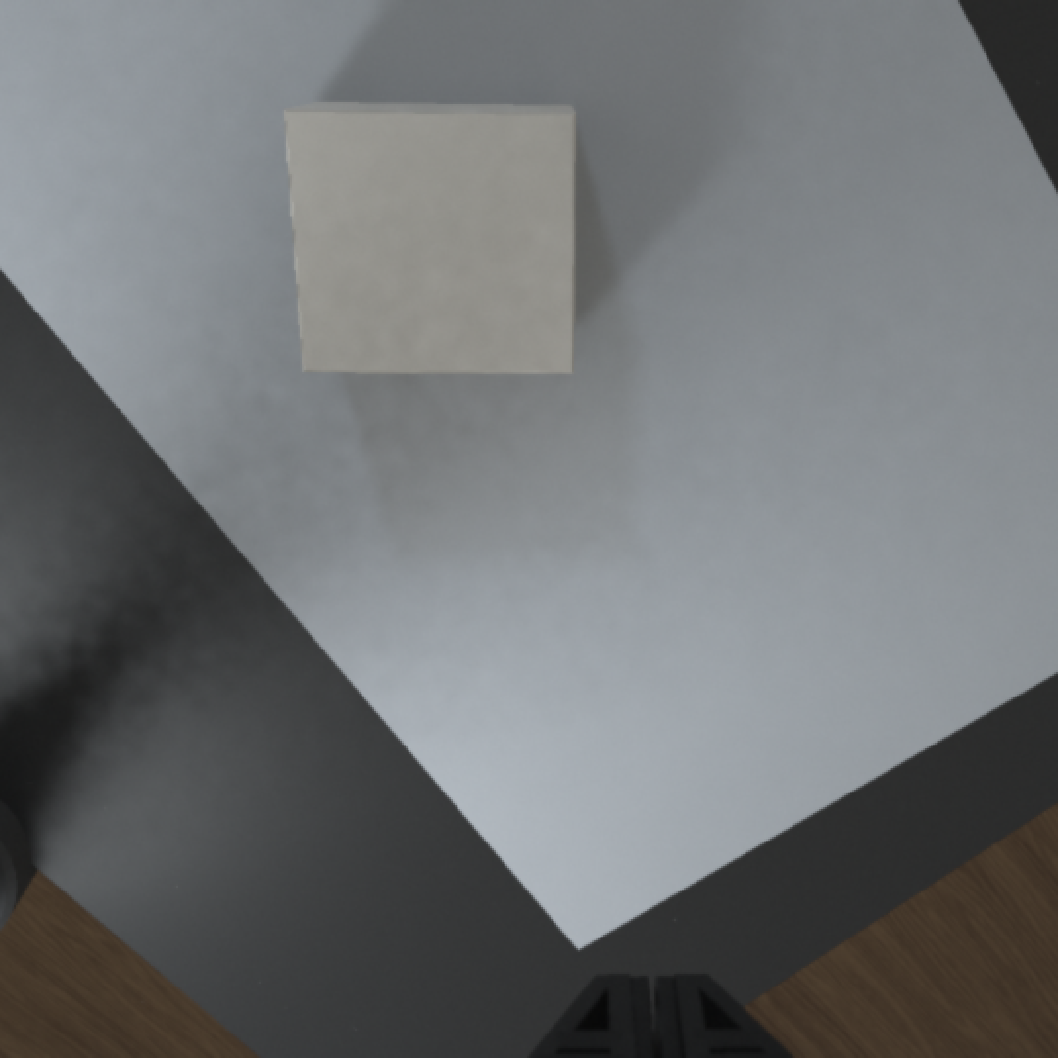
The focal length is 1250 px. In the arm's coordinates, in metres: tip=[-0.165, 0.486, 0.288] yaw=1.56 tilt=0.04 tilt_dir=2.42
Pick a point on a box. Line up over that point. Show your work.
Box: at (433, 236)
Spot straight below the gripper: (575, 368)
Gap right in the image: about -0.049 m
Gap up in the image: about 0.059 m
Image right, in the arm's axes = (cos(yaw), sin(yaw)) = (cos(1.56), sin(1.56)) = (0.011, 1.000)
Image up, in the arm's axes = (-sin(yaw), cos(yaw)) = (-1.000, 0.011)
Move = gap right * image right + gap up * image up = -0.049 * (0.011, 1.000) + 0.059 * (-1.000, 0.011) = (-0.060, -0.048) m
Goal = tip + move = (-0.165, 0.486) + (-0.060, -0.048) = (-0.225, 0.438) m
Length of the move = sqrt((-0.060)^2 + (-0.048)^2) = 0.077 m
Already lined up (within 0.02 m)? 0.077 >= 0.02, so no
